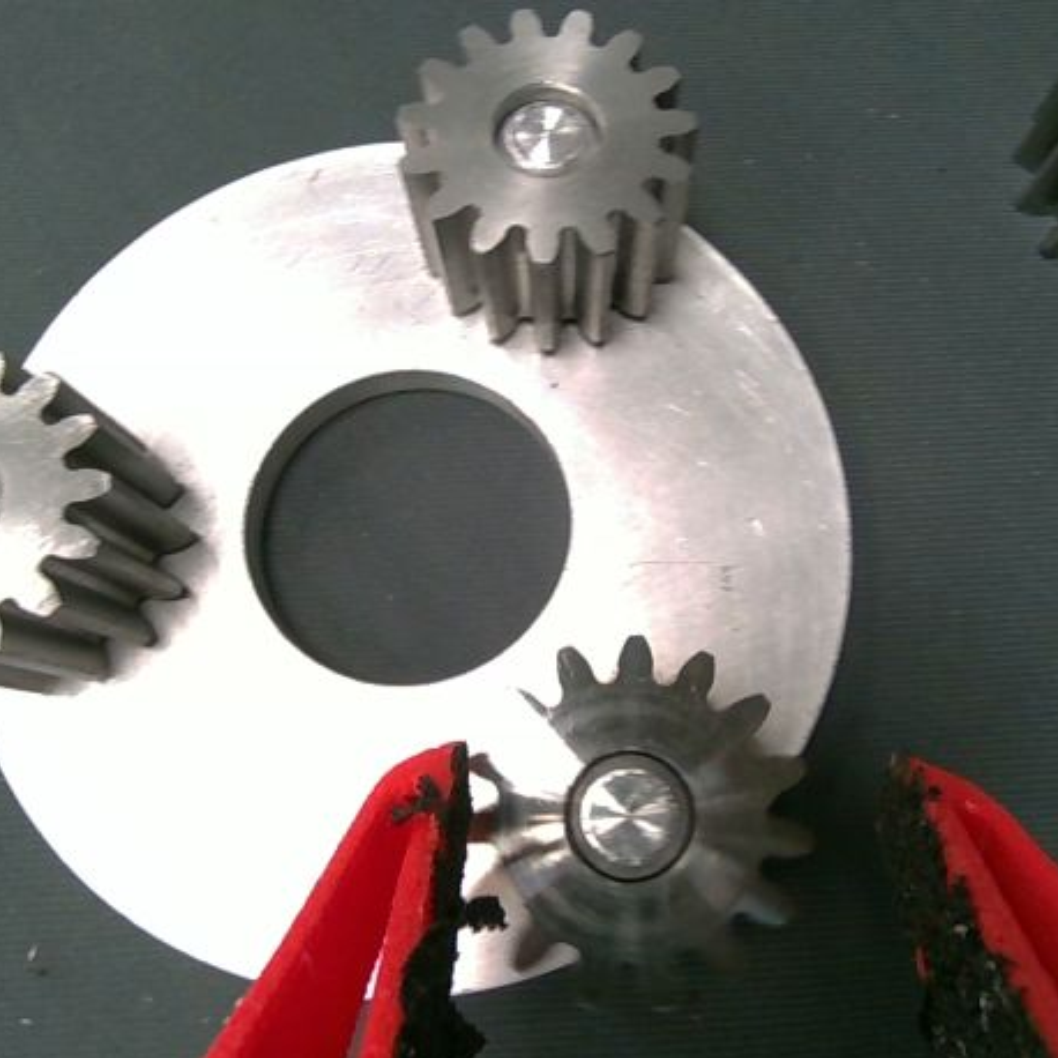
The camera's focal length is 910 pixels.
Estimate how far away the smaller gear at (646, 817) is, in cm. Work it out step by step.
Real span: about 3.3 cm
Edge pixels: (497, 849), (788, 787)
Apparent span = sqrt((788 - 497)^2 + (849 - 787)^2) = 298 px
Distance = focal length * real span / apparent span = 910 * 3.3 / 298 = 10.1 cm
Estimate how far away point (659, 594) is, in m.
0.137
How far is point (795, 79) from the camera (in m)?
0.169
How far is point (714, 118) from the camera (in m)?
0.166
